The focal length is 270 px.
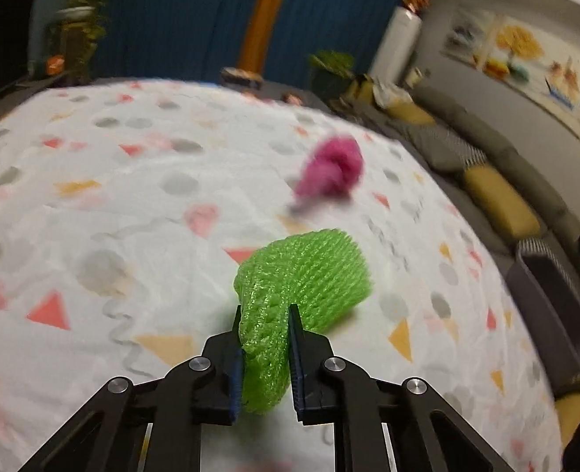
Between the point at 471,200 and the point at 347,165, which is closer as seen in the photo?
the point at 347,165

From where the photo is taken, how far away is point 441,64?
2164mm

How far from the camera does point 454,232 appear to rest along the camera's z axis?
1.106 ft

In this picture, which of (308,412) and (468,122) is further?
(468,122)

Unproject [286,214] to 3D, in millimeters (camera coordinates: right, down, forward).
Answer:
(-3, -18, 223)

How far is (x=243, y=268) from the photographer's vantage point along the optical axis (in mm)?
124

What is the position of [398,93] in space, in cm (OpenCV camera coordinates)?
(108.9, -140.6, 222.9)

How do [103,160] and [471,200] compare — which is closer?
[103,160]

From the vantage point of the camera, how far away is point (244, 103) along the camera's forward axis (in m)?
0.40

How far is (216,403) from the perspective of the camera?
61 mm

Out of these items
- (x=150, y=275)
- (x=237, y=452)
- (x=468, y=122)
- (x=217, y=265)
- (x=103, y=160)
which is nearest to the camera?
(x=237, y=452)

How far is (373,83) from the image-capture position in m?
2.32

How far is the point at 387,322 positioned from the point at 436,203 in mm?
290

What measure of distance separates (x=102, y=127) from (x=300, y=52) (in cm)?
304.5

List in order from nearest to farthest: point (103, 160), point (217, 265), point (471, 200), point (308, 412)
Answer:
point (308, 412)
point (217, 265)
point (103, 160)
point (471, 200)

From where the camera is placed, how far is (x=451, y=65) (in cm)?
203.7

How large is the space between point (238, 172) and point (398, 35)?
3.31m

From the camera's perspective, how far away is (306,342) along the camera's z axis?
0.09 metres

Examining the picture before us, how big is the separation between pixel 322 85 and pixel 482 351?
1.23 meters

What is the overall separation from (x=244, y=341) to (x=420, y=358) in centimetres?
14.1

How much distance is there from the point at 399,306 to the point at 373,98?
265.7 centimetres

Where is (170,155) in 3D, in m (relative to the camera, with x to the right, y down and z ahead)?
(-0.114, -0.079, 0.232)

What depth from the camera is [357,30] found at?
7.916 ft
